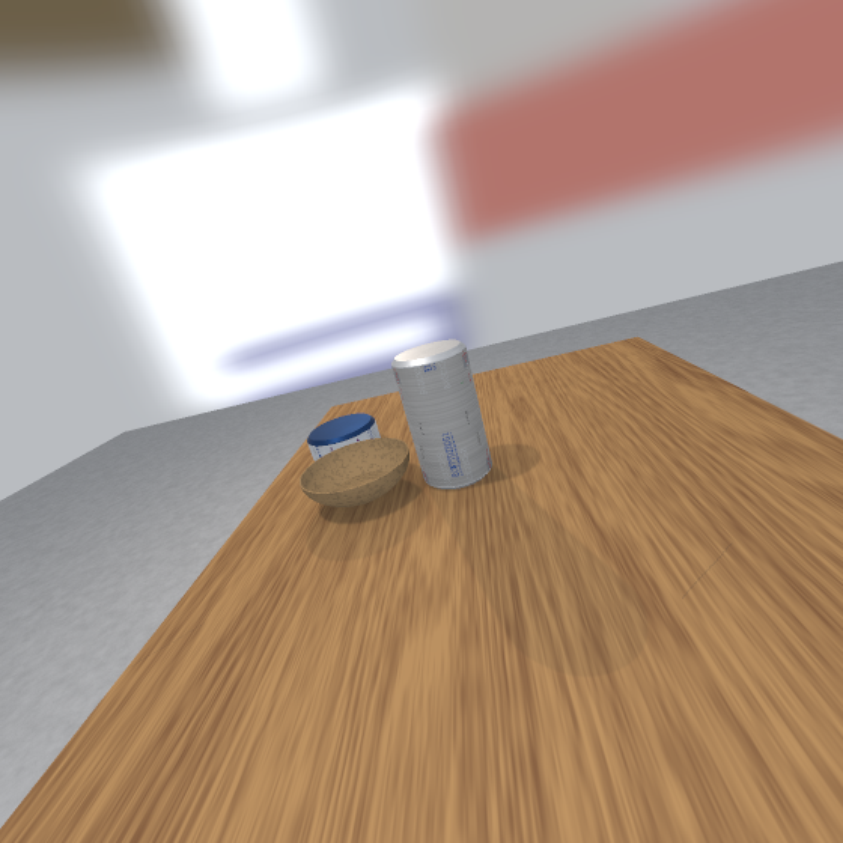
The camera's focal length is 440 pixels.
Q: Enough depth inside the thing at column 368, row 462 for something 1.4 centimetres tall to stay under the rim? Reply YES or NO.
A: YES
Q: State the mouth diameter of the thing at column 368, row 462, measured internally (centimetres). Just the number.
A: 10.5
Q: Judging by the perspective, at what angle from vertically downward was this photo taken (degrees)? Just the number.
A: 70
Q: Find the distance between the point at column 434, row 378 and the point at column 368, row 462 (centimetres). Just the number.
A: 15.2
